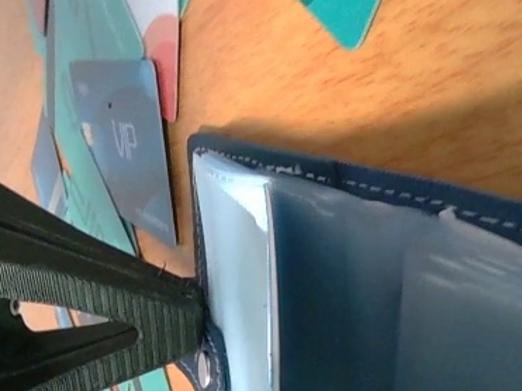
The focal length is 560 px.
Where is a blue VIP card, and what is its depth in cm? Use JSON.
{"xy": [113, 90], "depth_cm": 17.7}
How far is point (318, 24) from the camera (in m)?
0.091
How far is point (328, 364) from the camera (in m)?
0.097
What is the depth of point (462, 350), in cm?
6.7
